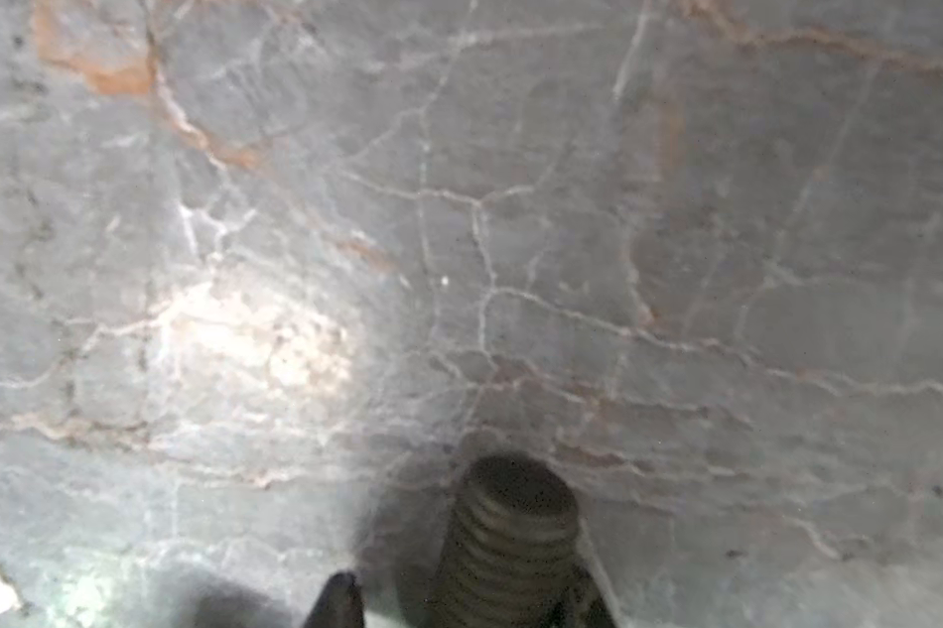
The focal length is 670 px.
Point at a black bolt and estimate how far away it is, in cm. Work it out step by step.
Position in the image: (507, 557)
Edge pixels: (431, 594), (549, 626)
Size in the image = sqrt((549 - 431)^2 + (626 - 594)^2) = 122 px
Actual size: about 1.4 cm
Distance from the camera = focal length * actual size / size in the image = 670 * 1.4 / 122 = 7.7 cm
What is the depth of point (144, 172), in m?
0.083
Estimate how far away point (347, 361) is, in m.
0.088
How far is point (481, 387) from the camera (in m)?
0.087
